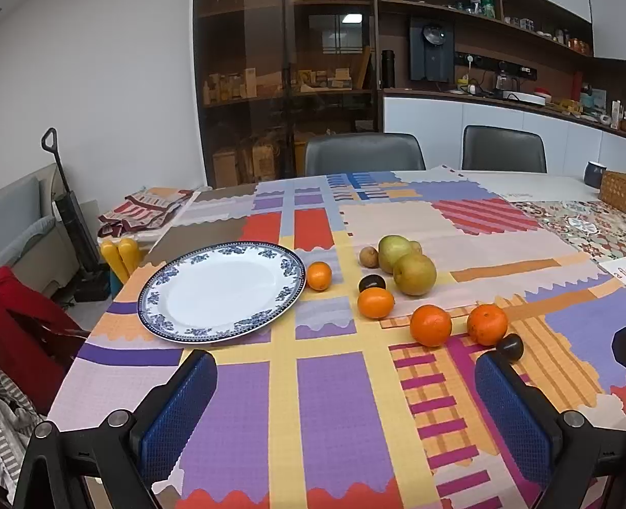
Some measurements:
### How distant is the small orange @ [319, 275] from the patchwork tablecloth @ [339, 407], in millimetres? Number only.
164

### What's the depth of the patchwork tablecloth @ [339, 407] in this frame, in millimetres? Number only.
225

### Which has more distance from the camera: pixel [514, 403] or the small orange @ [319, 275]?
small orange @ [319, 275]

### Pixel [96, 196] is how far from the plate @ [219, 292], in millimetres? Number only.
1888

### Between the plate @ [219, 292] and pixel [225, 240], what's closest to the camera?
plate @ [219, 292]

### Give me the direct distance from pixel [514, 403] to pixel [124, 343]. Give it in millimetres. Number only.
366

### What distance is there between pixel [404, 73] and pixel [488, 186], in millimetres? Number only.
1166

